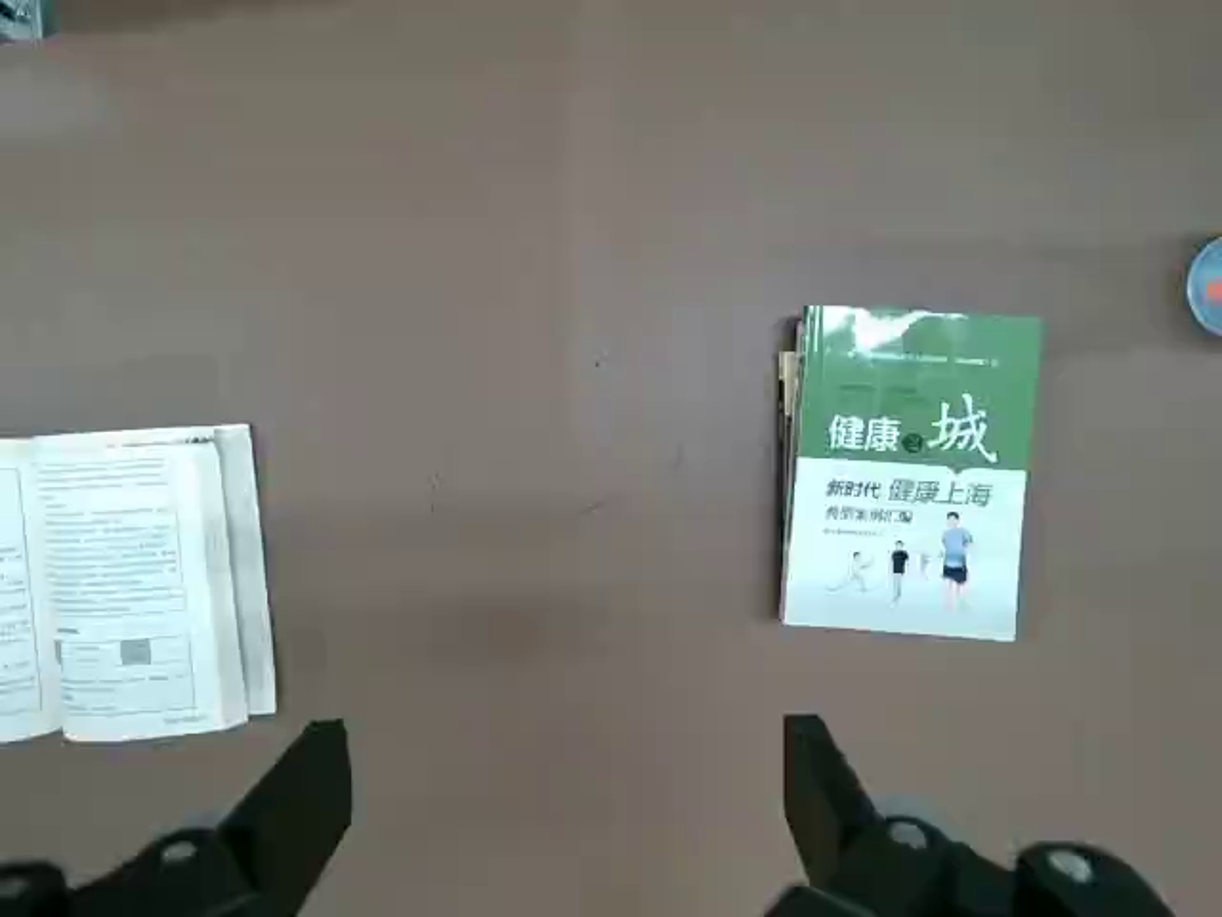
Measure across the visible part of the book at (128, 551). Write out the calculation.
Actual size ≈ 24.2 cm
Edge pixels: (122, 433), (139, 738)
Apparent size = √((139 - 122)² + (738 - 433)²) = 305 px
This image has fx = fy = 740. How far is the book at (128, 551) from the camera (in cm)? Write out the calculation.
Distance = focal length × actual size / apparent size = 740 × 24.2 / 305 = 58.7 cm
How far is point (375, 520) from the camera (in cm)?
59.6
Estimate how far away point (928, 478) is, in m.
0.54
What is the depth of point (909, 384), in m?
0.54
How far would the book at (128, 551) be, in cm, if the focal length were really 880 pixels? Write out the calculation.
Distance = focal length × actual size / apparent size = 880 × 24.2 / 305 = 69.8 cm
